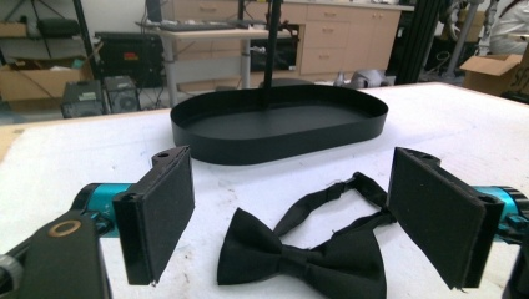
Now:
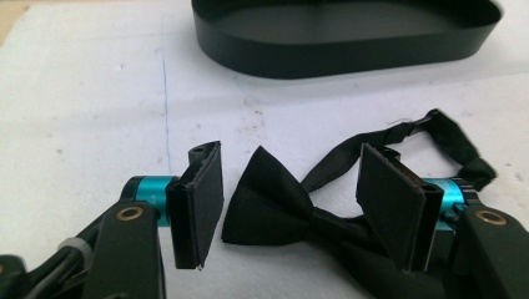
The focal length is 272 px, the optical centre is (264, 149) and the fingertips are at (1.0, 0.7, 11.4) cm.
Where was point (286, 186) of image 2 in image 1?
[260, 231]
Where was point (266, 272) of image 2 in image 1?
out of view
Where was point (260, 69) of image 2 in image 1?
[227, 159]
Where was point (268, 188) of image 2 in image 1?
[248, 236]
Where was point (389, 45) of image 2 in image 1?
[319, 133]
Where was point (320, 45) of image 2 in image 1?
[270, 138]
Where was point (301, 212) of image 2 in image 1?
[273, 248]
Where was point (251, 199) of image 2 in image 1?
[236, 248]
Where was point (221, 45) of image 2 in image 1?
[196, 144]
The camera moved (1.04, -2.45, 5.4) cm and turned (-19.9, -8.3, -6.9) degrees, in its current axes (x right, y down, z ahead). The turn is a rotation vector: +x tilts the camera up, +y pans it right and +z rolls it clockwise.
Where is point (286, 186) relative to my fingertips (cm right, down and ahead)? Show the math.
In image 1: (260, 231)
Lens distortion: small
With the camera's turn undone = (260, 231) rotated by (19.9, 8.3, 6.9) degrees = (295, 136)
Disparity in y = 136 - 186 = -50 px
Pixels from centre = 136 - 149 = -13 px
Depth = (focal length * move down - pixels from centre * move ahead) / disparity = (272 * (-2.45) - (-13) * 5.4) / (-50) = (-666.4 - (-70.2)) / (-50) = -596.2 / (-50) = 11.9 cm
Right of the camera = (x - centre x) * depth / focal length = (286 - 264) * 11.9 / 272 = 1.0 cm
Down from the camera = (y - centre y) * depth / focal length = (186 - 149) * 11.9 / 272 = 1.6 cm
Offset = (right, down, depth) - fingertips = (1.0, 1.6, 11.9) - (1.0, 0.7, 11.4) = (0.0, 0.9, 0.5) cm
Between the fingers? yes
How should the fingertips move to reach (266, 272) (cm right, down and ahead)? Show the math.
In image 1: out of view, so can't triangulate
Estimated depth: about 11.9 cm
Right of the camera = (x - centre x) * depth / focal length = (266 - 264) * 11.9 / 272 = 0.1 cm
Down from the camera = (y - centre y) * depth / focal length = (272 - 149) * 11.9 / 272 = 5.4 cm
Offset = (right, down, depth) - fingertips = (0.1, 5.4, 11.9) - (1.0, 0.7, 11.4) = (-0.9, 4.7, 0.5) cm
Between the fingers? no
